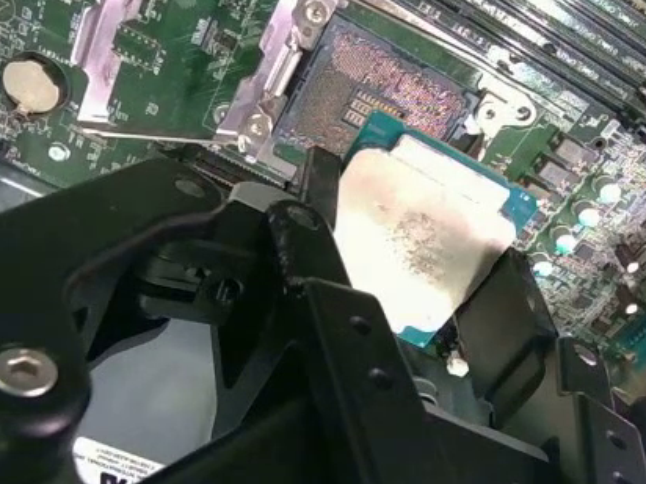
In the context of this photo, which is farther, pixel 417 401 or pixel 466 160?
pixel 466 160

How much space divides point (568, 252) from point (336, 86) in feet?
0.393

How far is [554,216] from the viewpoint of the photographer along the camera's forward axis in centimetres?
24.7

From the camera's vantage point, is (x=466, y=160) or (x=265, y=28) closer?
(x=466, y=160)

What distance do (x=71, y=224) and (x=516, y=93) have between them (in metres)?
0.178

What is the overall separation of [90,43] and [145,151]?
7.9 cm

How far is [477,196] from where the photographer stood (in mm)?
138

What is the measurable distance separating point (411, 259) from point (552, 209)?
4.80 inches

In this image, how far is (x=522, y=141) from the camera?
0.231 meters

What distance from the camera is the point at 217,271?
0.345ft

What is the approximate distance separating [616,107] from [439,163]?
11.9cm

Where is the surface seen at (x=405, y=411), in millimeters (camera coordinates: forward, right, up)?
(74, 10, -20)

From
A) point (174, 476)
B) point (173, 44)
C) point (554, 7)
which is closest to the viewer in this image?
point (174, 476)

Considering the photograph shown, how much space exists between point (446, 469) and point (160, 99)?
20.1cm

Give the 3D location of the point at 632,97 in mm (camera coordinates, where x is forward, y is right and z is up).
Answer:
(215, 111, 52)

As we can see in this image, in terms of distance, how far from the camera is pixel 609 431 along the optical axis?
9.1cm

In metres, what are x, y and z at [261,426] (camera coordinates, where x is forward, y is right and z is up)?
(0.074, -0.007, -0.022)

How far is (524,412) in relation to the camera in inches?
4.35

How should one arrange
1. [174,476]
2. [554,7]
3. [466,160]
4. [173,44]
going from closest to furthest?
[174,476], [466,160], [554,7], [173,44]

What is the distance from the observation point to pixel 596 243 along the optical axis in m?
0.251

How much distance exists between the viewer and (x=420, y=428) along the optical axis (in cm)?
7.2

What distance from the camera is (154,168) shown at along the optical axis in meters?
0.106

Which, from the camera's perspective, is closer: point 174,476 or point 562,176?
point 174,476
